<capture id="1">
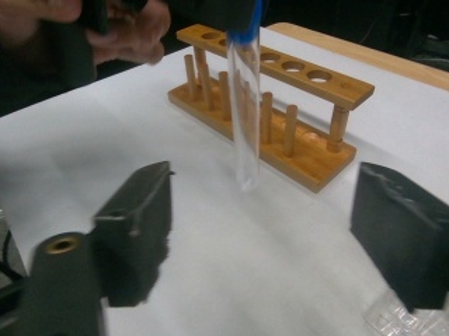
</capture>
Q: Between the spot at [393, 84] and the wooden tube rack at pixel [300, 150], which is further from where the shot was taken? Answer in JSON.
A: {"answer": "spot at [393, 84]"}
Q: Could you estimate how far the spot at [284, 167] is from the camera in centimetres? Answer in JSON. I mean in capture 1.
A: {"answer_cm": 30.1}
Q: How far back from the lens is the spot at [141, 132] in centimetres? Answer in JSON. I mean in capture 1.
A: {"answer_cm": 37.3}
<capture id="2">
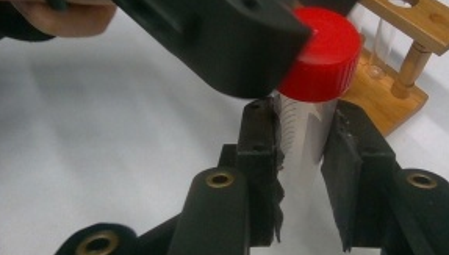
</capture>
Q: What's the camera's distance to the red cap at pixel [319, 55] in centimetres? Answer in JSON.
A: {"answer_cm": 5.8}
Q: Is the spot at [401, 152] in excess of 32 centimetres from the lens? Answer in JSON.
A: {"answer": false}
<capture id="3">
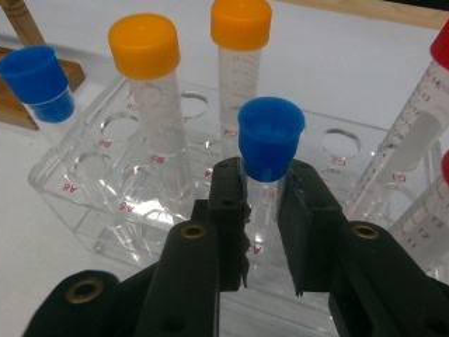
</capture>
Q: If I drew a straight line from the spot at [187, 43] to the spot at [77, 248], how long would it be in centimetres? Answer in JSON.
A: {"answer_cm": 21.8}
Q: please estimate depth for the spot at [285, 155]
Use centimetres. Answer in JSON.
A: {"answer_cm": 6.4}
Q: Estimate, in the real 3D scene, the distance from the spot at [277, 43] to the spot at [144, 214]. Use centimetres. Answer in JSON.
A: {"answer_cm": 25.2}
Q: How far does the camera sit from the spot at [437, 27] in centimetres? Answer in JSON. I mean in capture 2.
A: {"answer_cm": 18.8}
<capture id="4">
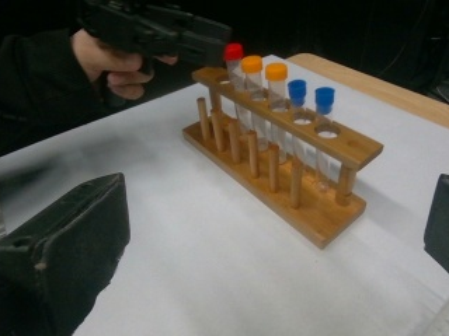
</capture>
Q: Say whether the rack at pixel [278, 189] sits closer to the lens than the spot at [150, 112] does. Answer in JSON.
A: {"answer": true}
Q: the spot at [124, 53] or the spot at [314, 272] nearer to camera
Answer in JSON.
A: {"answer": "spot at [314, 272]"}
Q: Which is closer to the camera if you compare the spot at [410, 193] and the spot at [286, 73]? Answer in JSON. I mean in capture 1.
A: {"answer": "spot at [410, 193]"}
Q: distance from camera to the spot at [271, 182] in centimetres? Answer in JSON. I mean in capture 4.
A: {"answer_cm": 30.4}
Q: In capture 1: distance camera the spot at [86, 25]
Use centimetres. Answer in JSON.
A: {"answer_cm": 17.9}
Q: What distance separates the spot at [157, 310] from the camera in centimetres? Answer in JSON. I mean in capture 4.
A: {"answer_cm": 24.9}
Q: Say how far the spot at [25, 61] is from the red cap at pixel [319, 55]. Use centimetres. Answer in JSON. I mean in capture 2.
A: {"answer_cm": 31.4}
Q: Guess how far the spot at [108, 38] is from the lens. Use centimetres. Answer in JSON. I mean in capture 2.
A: {"answer_cm": 32.2}
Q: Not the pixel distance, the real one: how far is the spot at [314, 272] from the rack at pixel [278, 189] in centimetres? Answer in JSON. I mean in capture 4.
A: {"answer_cm": 9.0}
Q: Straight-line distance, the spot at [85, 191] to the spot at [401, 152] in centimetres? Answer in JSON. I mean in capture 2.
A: {"answer_cm": 22.1}
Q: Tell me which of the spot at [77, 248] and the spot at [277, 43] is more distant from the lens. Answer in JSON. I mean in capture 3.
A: {"answer": "spot at [277, 43]"}
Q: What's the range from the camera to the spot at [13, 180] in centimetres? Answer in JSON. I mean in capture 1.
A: {"answer_cm": 32.9}
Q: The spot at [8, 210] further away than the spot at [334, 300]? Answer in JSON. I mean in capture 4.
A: {"answer": true}
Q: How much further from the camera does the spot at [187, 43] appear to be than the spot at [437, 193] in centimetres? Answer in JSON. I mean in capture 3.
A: {"answer_cm": 23.0}
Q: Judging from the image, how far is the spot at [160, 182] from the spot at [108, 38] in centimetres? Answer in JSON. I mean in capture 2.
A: {"answer_cm": 15.9}
